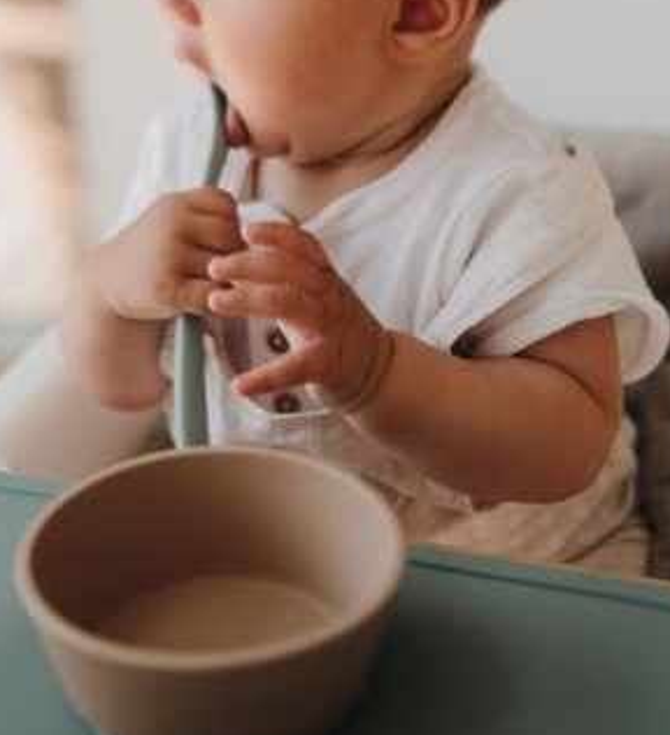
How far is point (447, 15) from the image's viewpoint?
30.8 inches

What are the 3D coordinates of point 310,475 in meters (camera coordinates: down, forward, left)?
(0.03, 0.62, 0.01)

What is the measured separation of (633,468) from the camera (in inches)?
36.0

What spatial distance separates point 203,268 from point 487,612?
0.19m

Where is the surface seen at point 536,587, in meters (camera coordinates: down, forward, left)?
(0.07, 0.64, -0.06)

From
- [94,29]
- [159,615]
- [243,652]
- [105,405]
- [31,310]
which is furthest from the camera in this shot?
[31,310]

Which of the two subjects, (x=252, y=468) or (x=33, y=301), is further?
(x=33, y=301)

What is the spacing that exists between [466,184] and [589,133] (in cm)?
23

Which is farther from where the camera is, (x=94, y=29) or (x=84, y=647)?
(x=94, y=29)

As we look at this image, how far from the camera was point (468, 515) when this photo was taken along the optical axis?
843mm

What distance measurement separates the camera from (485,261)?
81 cm

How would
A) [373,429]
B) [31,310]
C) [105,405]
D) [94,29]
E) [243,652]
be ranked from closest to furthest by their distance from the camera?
[243,652] < [373,429] < [105,405] < [94,29] < [31,310]

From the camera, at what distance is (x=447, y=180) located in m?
0.84

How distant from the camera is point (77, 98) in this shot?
1.97 metres

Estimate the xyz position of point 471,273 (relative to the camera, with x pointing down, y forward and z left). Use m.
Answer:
(-0.04, 0.82, -0.06)

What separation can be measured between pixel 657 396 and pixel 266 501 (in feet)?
1.15

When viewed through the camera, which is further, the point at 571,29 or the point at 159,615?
the point at 571,29

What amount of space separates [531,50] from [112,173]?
907 mm

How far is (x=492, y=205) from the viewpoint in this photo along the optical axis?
2.71 feet

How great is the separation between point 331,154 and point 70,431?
18 cm

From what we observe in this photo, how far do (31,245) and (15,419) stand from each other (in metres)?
1.39

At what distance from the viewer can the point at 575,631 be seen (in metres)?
0.62

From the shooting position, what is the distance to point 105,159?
6.24 ft
